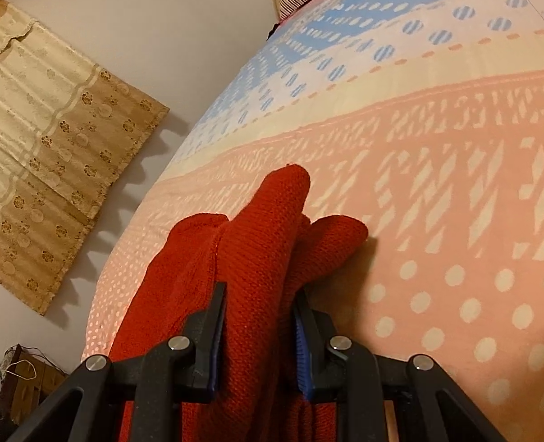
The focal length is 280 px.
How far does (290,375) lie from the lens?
90mm

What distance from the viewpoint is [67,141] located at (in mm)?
1228

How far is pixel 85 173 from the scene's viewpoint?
1.302m

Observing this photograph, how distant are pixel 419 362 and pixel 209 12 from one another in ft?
8.195

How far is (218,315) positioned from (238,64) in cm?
229.5

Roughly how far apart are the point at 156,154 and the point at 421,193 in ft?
5.734

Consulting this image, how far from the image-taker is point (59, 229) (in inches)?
48.51

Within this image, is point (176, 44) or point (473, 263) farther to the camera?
point (176, 44)

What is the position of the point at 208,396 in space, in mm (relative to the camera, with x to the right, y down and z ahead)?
(-16, 46, 61)

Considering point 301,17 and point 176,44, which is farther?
point 176,44

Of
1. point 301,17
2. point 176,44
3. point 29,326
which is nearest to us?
point 301,17

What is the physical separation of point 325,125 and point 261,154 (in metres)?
0.097

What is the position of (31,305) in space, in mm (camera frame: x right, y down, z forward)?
(-1432, 517, 1138)

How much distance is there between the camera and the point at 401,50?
233 millimetres

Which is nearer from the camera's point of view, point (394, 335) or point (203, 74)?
point (394, 335)

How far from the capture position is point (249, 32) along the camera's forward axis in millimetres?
1837

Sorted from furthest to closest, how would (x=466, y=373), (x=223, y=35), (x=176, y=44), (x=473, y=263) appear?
(x=223, y=35) > (x=176, y=44) > (x=473, y=263) > (x=466, y=373)

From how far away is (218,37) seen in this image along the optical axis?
6.047 feet

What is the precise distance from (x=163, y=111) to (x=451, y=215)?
69.87 inches

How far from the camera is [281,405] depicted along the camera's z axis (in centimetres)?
8.7

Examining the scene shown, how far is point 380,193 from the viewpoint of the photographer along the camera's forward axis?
164 millimetres

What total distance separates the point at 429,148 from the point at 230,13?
7.414 feet

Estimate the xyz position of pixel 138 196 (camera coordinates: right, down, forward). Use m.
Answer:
(-0.826, -0.153, 1.571)
